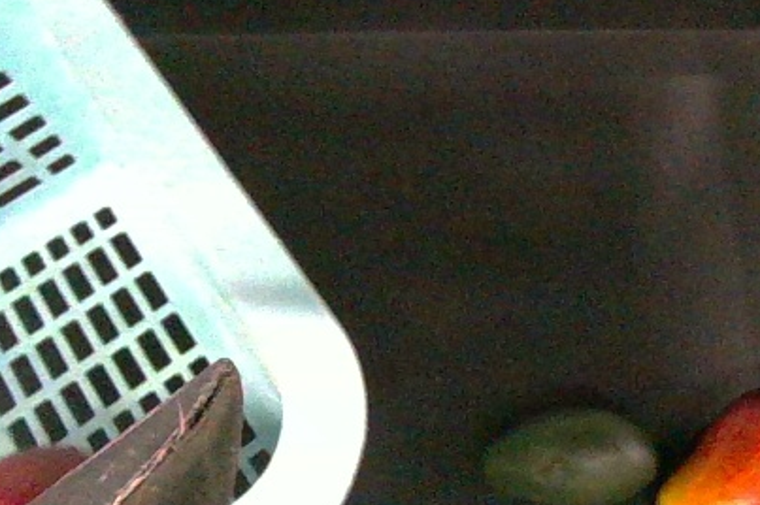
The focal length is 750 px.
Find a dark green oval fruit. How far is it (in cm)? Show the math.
Position in the image: (570, 458)
Edges: (485, 459), (655, 459)
Size in pixels = 655 - 485 = 170 px
Real size ≈ 9.7 cm
Depth = focal length * real size / size in pixels = 750 * 9.7 / 170 = 42.8 cm
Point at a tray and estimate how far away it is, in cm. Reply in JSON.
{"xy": [653, 185], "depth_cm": 58.4}
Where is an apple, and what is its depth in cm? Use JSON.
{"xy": [17, 479], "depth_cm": 28.7}
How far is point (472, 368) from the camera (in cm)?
49.5
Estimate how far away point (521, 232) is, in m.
0.562
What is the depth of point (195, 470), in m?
0.084
